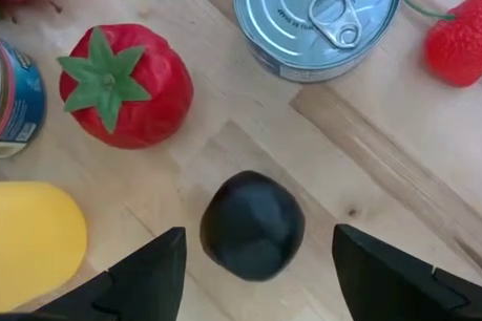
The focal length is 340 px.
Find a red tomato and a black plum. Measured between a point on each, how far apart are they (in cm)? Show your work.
Red tomato: at (125, 85), depth ≈ 15.8 cm
Black plum: at (252, 225), depth ≈ 16.1 cm
Difference in the image plane ≈ 8.8 cm
Depth difference = 16.1 - 15.8 = 0.3 cm
Distance = √(difference in the image plane² + depth difference²) = √(8.8² + 0.3²) = 8.8 cm
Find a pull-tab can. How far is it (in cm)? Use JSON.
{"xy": [317, 30], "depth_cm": 17.4}
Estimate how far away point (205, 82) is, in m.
0.214
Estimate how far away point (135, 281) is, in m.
0.069
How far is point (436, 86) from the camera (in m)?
0.196
